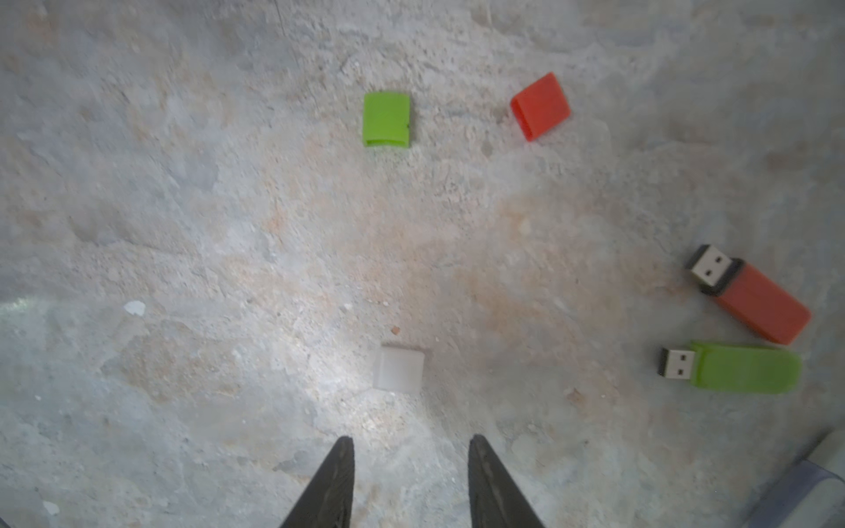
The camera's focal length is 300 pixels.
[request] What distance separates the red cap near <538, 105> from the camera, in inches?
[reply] 4.5 in
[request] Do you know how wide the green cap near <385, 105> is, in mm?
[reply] 18 mm
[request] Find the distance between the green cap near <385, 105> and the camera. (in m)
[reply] 0.116 m
